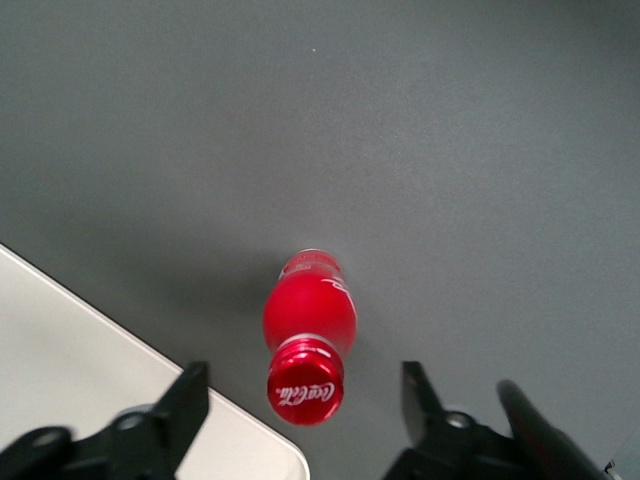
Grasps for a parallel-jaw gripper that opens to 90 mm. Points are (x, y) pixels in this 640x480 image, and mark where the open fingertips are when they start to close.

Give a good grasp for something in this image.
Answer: [[245, 351], [365, 354]]

